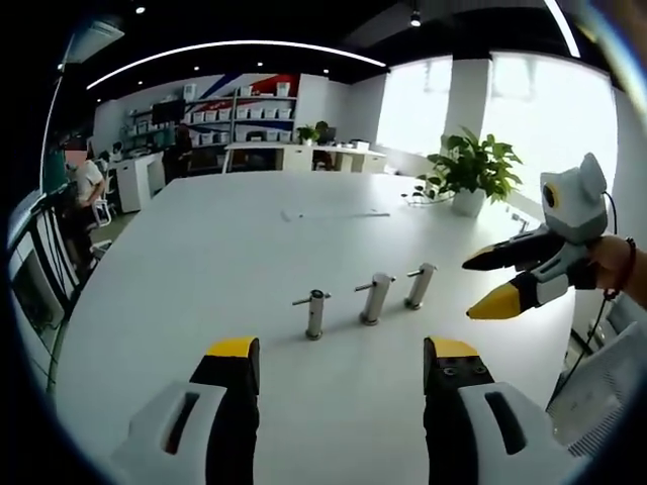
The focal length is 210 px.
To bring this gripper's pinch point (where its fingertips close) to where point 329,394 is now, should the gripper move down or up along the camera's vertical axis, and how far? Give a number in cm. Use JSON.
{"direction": "down", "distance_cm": 7.6}

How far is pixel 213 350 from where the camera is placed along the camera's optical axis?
0.08 meters

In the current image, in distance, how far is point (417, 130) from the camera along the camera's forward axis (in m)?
3.11

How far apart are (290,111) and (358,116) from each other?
5.353ft

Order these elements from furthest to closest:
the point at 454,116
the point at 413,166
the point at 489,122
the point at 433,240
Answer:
the point at 413,166
the point at 454,116
the point at 489,122
the point at 433,240

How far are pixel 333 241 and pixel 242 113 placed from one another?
502.0 centimetres

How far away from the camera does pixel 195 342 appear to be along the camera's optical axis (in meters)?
0.18

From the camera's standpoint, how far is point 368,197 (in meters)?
0.72

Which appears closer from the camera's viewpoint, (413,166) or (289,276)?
(289,276)

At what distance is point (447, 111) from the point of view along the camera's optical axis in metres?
2.31

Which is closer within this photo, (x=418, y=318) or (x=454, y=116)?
(x=418, y=318)

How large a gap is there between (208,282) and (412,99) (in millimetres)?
4142

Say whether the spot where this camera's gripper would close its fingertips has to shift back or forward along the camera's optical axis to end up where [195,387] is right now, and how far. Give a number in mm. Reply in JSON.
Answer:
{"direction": "back", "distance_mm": 62}

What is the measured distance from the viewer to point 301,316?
0.24m

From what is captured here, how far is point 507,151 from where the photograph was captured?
0.55 metres

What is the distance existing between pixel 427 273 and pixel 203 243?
378mm

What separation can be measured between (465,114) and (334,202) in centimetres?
277.7

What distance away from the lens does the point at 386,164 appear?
12.651 feet

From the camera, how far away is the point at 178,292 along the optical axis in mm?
232

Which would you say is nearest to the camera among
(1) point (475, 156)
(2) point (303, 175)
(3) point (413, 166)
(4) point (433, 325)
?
(4) point (433, 325)

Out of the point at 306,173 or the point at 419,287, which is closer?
the point at 419,287

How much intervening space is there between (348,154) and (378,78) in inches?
91.23

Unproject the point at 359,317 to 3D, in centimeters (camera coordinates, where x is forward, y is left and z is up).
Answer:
(25.2, -2.8, -8.8)

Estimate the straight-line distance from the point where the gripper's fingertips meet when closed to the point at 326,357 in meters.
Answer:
0.10

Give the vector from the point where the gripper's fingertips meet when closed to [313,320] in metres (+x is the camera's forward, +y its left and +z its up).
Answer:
(0.086, 0.026, -0.015)

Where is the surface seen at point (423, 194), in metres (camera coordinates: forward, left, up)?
(0.693, -0.303, 0.182)

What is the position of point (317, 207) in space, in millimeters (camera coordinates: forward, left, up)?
(573, 50, 105)
